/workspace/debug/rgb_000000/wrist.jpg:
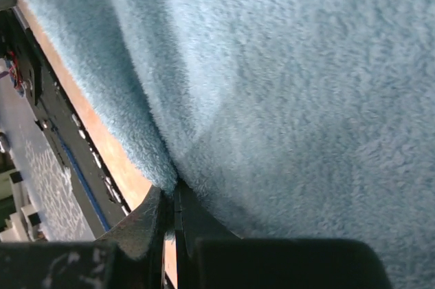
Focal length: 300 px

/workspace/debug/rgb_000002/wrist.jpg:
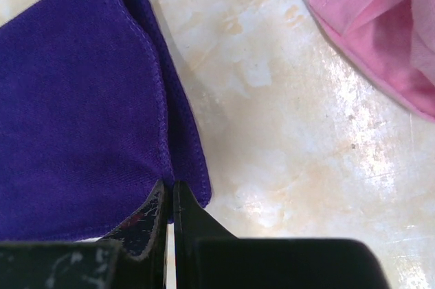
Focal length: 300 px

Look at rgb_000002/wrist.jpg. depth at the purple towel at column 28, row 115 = 19.3 cm
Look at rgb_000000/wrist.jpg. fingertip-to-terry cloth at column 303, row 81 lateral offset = 3.9 cm right
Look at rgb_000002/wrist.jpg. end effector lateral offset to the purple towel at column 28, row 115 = 9.6 cm left
